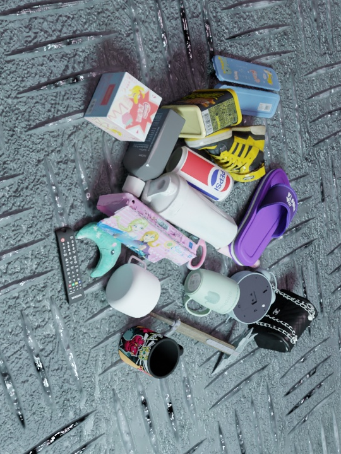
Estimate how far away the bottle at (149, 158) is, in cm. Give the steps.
Opposite edges: (168, 108), (130, 193)
Real span ~ 17.8 cm
Apparent span = sqrt((168 - 130)**2 + (193 - 108)**2) = 93 px
Focal length ~ 580 px
Distance = focal length * real span / apparent span = 580 * 17.8 / 93 = 111.0 cm
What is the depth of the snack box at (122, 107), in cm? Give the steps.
Opposite edges: (94, 93), (153, 119)
Real span ~ 11.9 cm
Apparent span = sqrt((153 - 94)**2 + (119 - 93)**2) = 64 px
Distance = focal length * real span / apparent span = 580 * 11.9 / 64 = 107.8 cm
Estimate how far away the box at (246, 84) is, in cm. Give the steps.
Opposite edges: (214, 87), (280, 87)
Real span ~ 14.7 cm
Apparent span = 280 - 214 = 66 px
Distance = focal length * real span / apparent span = 580 * 14.7 / 66 = 129.2 cm
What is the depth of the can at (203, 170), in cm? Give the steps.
Opposite edges: (171, 155), (231, 191)
Real span ~ 14.5 cm
Apparent span = sqrt((231 - 171)**2 + (191 - 155)**2) = 70 px
Distance = focal length * real span / apparent span = 580 * 14.5 / 70 = 120.1 cm
